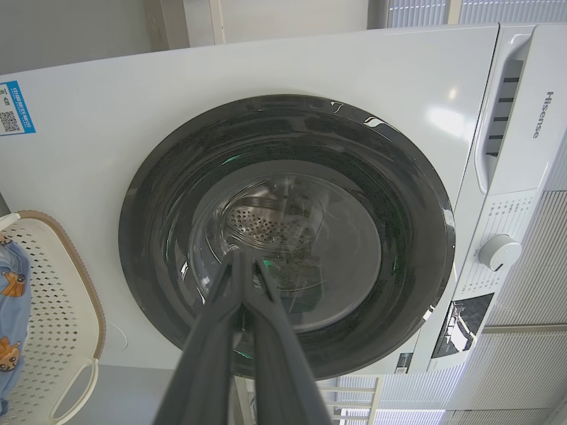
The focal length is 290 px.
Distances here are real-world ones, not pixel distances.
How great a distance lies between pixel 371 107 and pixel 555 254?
5.439ft

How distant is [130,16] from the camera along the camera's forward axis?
0.72 meters

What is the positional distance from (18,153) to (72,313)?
266 millimetres

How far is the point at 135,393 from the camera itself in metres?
0.80

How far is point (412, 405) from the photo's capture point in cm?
195.2

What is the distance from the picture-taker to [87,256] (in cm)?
43.4

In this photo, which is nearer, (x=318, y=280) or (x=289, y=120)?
(x=289, y=120)

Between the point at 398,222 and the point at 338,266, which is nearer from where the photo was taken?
the point at 398,222

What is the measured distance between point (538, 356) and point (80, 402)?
2299 millimetres

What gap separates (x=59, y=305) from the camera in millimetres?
435

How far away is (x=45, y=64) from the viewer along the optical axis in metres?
0.47

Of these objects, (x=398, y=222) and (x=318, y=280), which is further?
(x=318, y=280)

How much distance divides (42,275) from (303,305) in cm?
41.7

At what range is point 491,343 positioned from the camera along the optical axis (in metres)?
1.72

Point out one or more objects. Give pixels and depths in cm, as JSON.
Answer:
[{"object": "door", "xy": [156, 236], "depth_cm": 38.0}, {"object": "white knob", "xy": [498, 252], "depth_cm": 42.7}]

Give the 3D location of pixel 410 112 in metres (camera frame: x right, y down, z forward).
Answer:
(0.140, -0.111, 0.338)

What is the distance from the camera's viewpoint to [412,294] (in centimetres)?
42.5

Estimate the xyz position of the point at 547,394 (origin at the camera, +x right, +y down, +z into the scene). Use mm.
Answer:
(1649, 1140, 1935)
